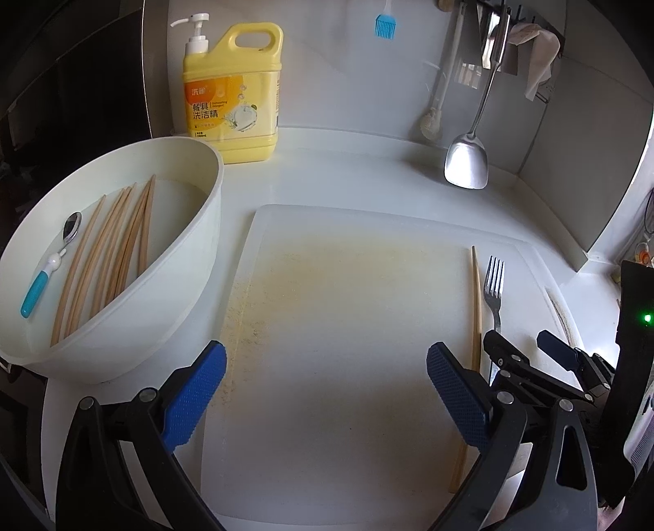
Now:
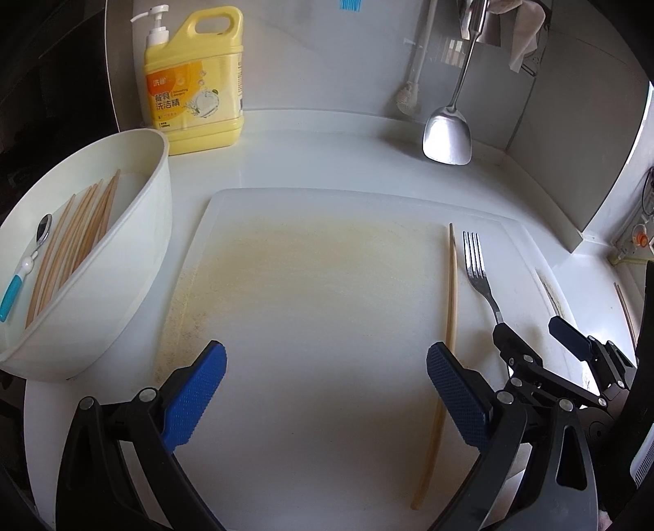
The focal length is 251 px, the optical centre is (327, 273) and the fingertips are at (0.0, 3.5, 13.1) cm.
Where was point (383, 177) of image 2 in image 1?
[410, 201]
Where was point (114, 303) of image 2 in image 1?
[169, 309]
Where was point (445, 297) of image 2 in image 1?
[468, 316]
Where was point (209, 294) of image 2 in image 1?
[265, 304]
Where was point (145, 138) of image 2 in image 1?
[186, 146]
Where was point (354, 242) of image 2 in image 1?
[391, 261]
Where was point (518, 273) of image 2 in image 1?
[530, 292]
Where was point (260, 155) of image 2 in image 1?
[296, 173]
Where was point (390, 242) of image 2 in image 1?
[421, 263]
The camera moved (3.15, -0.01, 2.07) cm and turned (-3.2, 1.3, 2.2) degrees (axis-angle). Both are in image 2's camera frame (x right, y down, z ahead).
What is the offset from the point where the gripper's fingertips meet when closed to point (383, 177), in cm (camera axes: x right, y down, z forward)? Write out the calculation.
Match in image 1: (410, 201)
Lens distortion: too large to triangulate
Depth by eye ≈ 29.2 cm
Right of the camera ≈ 7.0 cm
Down from the camera ≈ -11.9 cm
Offset = (right, down, depth) - fingertips = (7.0, -11.9, 29.2) - (0.0, 3.5, 13.1) = (7.0, -15.4, 16.1) cm
If I closed now, would that point be between the fingertips? no
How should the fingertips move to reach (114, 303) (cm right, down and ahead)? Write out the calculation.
Match in image 1: (169, 309)
Lens distortion: too large to triangulate
Depth by eye ≈ 11.2 cm
Right of the camera ≈ -13.1 cm
Down from the camera ≈ 1.9 cm
Offset = (right, down, depth) - fingertips = (-13.1, 1.9, 11.2) - (0.0, 3.5, 13.1) = (-13.1, -1.6, -1.9) cm
If I closed now, would that point be between the fingertips? no
